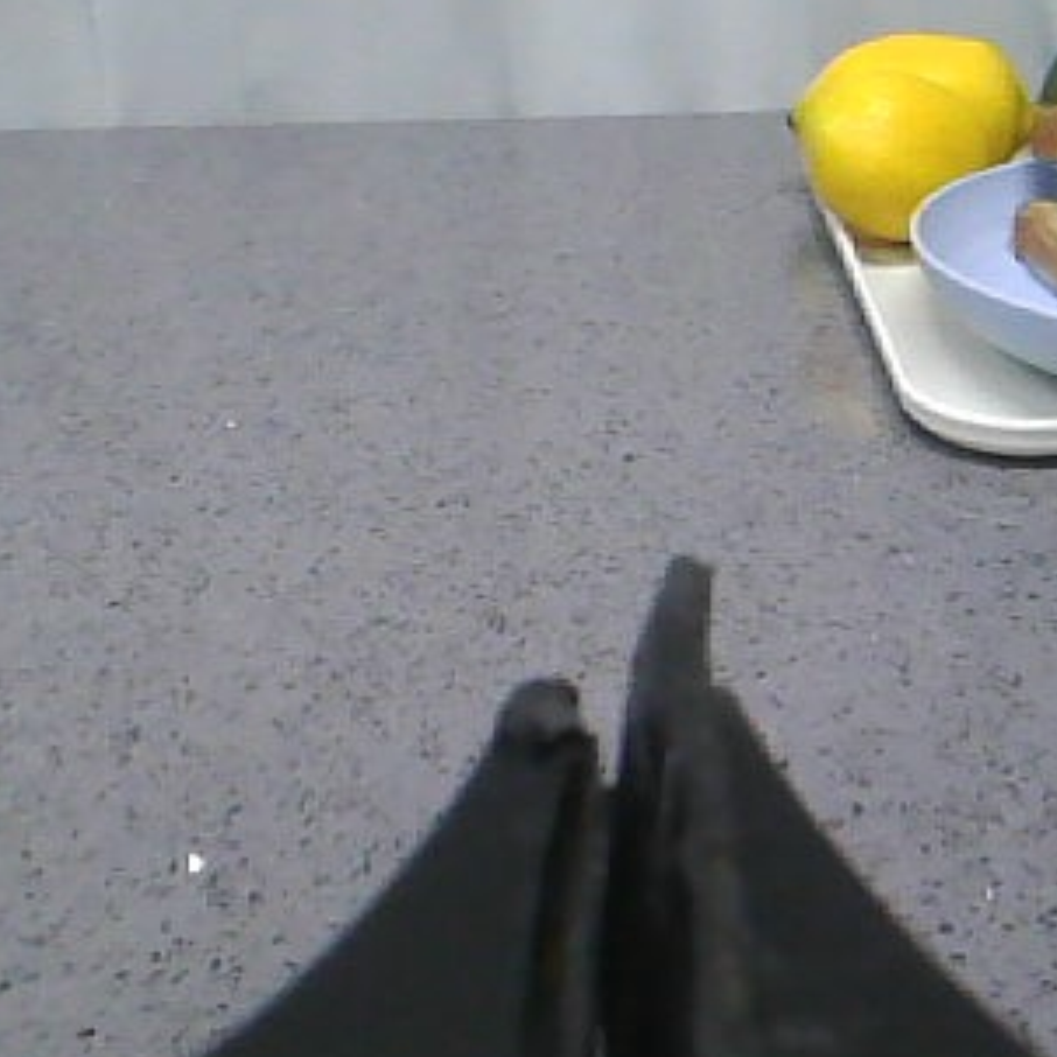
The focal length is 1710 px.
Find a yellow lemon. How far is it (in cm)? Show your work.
Position in the image: (890, 134)
Edge pixels: (819, 200), (946, 89)
Size in the image = √((946 − 819)² + (200 − 89)²) = 169 px
True size ≈ 5.8 cm
Distance = focal length × true size ÷ size in the image = 1710 × 5.8 ÷ 169 = 58.7 cm
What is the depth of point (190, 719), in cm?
38.4
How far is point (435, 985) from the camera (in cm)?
7.9
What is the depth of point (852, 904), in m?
0.089
